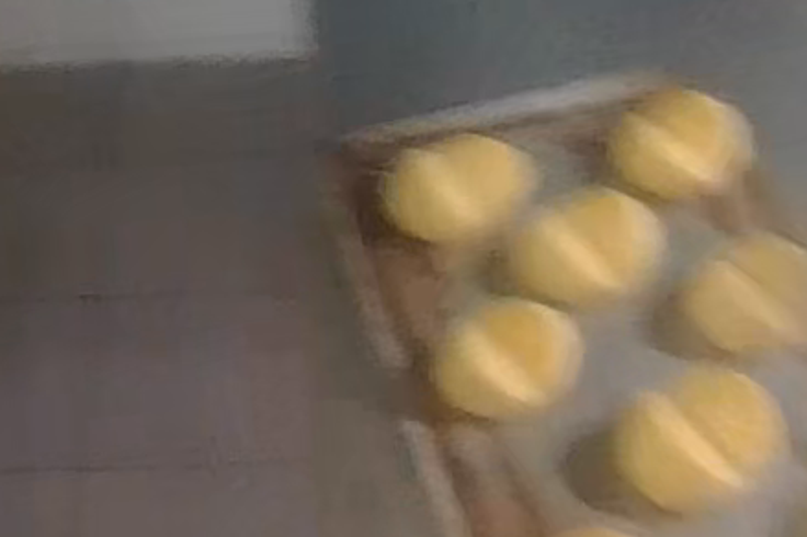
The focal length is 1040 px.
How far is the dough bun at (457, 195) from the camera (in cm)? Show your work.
Endpoints: (378, 188), (536, 188)
True span ≈ 11.5 cm
Apparent span = 536 - 378 = 158 px
Depth = focal length * true span / apparent span = 1040 * 11.5 / 158 = 75.7 cm
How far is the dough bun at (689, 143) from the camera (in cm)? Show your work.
Endpoints: (606, 143), (754, 143)
True span ≈ 11.1 cm
Apparent span = 754 - 606 = 148 px
Depth = focal length * true span / apparent span = 1040 * 11.1 / 148 = 78.0 cm
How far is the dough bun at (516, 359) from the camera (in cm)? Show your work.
Endpoints: (430, 359), (582, 359)
True span ≈ 10.0 cm
Apparent span = 582 - 430 = 152 px
Depth = focal length * true span / apparent span = 1040 * 10.0 / 152 = 68.4 cm
